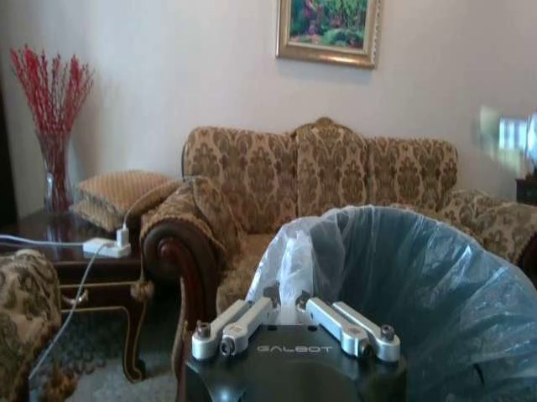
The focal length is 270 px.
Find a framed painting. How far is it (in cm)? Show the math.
Position in the image: (329, 31)
Edge pixels: (278, 29), (379, 34)
Size in the image = √((379 - 278)² + (34 - 29)²) = 101 px
Real size ≈ 81.4 cm
Depth = focal length · real size / size in the image = 270 · 81.4 / 101 = 217.6 cm
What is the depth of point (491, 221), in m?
1.694
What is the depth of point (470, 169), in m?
2.483
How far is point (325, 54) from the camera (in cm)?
212.2
